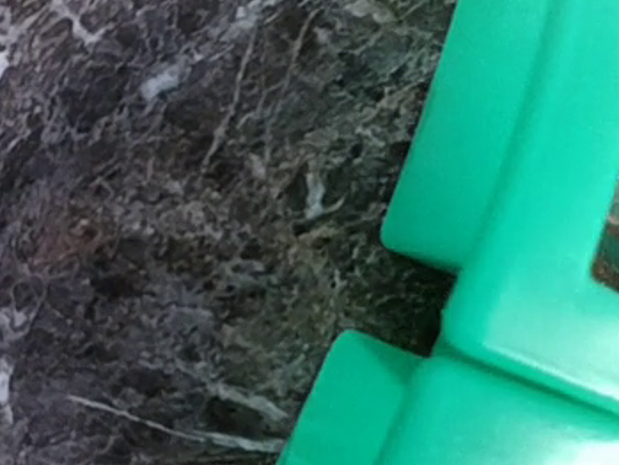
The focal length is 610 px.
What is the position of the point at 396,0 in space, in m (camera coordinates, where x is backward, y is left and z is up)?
(-0.130, -0.021, 0.052)

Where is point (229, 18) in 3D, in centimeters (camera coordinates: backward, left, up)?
(-12.6, 1.6, 4.6)

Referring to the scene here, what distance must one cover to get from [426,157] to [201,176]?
0.05 metres

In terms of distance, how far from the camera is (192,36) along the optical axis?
125mm

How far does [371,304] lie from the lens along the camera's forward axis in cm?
13.2

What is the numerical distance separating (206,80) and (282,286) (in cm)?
4.7

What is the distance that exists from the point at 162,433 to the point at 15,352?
0.124 feet

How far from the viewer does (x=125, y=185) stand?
0.12 meters

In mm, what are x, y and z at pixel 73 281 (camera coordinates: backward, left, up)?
(-123, 50, -11)

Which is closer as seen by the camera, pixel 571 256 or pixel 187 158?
pixel 571 256

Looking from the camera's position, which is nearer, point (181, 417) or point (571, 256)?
point (571, 256)

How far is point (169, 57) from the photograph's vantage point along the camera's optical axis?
0.12m

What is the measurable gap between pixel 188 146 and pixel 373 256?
46mm

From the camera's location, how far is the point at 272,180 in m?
0.13

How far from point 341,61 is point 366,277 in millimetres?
47

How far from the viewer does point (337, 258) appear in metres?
0.13

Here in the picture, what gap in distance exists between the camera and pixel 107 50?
12.2 cm

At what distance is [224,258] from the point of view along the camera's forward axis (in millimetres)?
127

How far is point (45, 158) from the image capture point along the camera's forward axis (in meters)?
0.12
